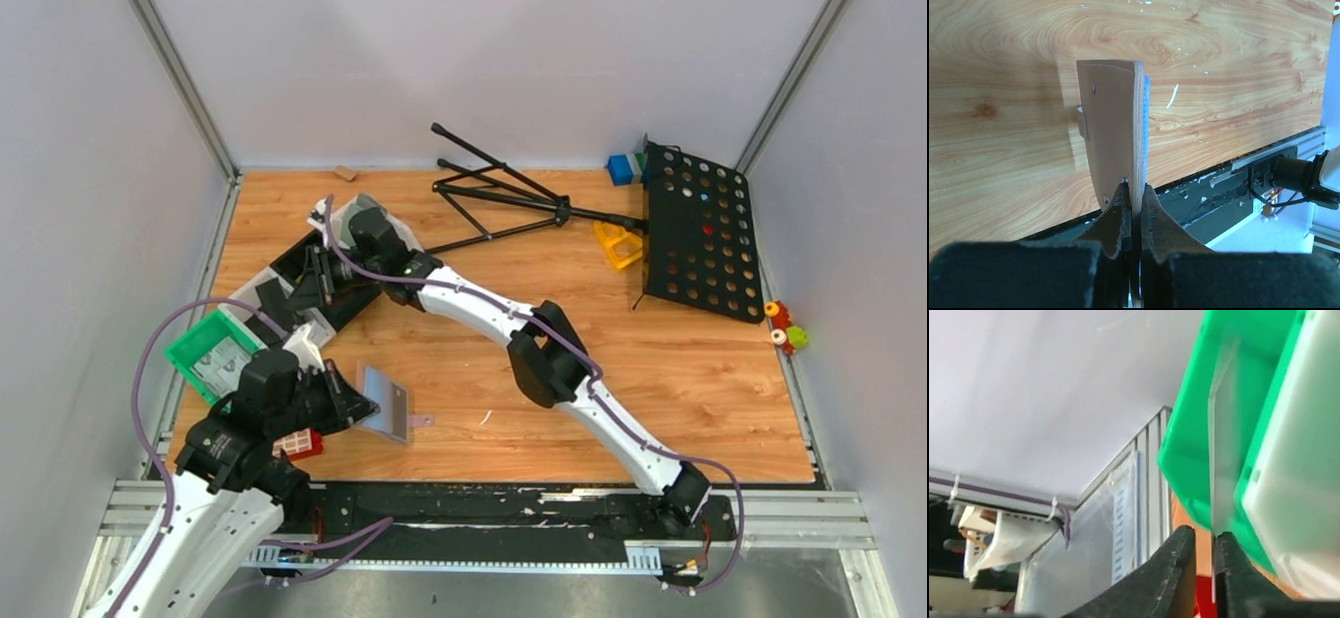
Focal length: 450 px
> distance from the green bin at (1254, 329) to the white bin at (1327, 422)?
They're about 123 mm apart.
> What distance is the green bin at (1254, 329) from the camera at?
Roughly 326 mm from the viewpoint.
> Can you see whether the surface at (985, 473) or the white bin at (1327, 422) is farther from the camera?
It would be the surface at (985, 473).
